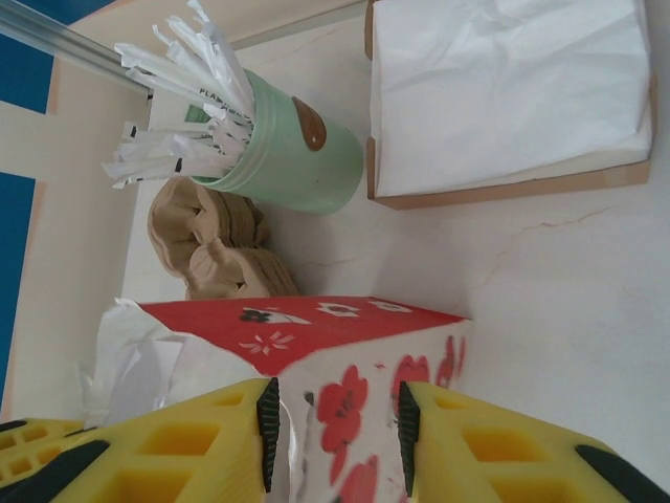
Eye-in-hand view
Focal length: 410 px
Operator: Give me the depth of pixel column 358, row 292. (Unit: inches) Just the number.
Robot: 17.1
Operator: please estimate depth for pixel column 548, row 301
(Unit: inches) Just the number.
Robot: 12.9
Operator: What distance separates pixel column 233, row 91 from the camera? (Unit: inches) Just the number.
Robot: 11.6
